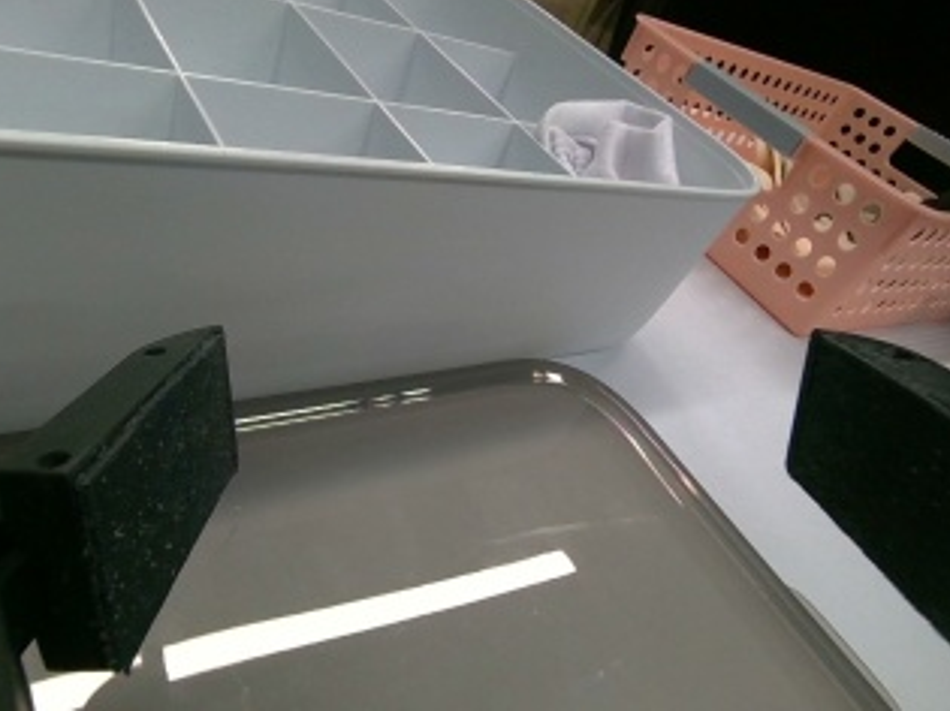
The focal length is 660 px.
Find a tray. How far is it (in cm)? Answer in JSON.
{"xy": [475, 492], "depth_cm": 17.7}
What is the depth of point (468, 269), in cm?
17.1
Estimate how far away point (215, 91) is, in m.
0.183
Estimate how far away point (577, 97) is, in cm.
29.8
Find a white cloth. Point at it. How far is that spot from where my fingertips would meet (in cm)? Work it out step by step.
Where the fingertips would meet: pixel (501, 393), depth ≈ 11.4 cm
White cloth: pixel (607, 137), depth ≈ 24.6 cm
Forward = object depth - fingertip depth = 24.6 - 11.4 = 13.2 cm
Right of the fingertips ≈ 5.1 cm
Down from the fingertips ≈ -8.8 cm
Distance = sqrt(forward^2 + right^2 + down^2) = sqrt(13.2^2 + 5.1^2 + (-8.8)^2) = 16.7 cm
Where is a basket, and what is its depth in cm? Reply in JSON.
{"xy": [848, 257], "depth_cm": 30.9}
